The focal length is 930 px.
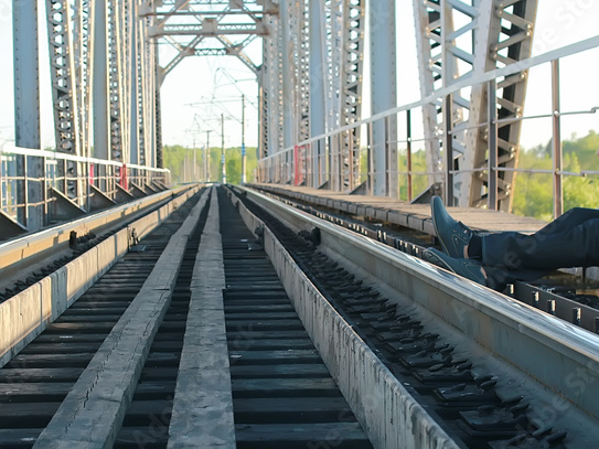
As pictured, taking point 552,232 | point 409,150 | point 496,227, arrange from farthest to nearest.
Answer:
point 409,150 → point 496,227 → point 552,232

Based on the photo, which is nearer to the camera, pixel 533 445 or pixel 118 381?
pixel 533 445

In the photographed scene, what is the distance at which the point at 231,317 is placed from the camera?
17.7 ft

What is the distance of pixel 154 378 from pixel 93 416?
929 mm

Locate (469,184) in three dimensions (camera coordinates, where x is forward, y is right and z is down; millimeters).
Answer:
(9094, 1643, -383)

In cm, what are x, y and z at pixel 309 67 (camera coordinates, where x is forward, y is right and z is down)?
(3047, 31, -512)

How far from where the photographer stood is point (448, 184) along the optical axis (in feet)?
31.4

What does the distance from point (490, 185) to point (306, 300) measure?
10.9 ft

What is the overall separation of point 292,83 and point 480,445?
37158 mm

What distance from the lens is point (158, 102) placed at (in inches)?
2522

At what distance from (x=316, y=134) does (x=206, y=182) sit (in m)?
48.8

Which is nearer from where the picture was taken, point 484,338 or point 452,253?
point 484,338

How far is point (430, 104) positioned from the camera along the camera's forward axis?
10.5 meters

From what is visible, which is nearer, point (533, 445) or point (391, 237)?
point (533, 445)

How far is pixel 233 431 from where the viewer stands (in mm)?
2747

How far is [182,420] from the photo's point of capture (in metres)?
2.89

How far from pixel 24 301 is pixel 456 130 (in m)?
5.90

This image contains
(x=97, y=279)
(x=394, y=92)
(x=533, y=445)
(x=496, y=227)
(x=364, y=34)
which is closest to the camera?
(x=533, y=445)

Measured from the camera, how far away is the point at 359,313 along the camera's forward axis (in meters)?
4.70

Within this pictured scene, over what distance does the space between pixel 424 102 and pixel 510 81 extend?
1928 millimetres

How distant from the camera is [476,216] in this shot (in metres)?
7.25

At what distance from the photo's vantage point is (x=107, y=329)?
4938 mm

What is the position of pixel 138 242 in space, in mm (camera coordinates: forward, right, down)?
(10858, -1903, 209)
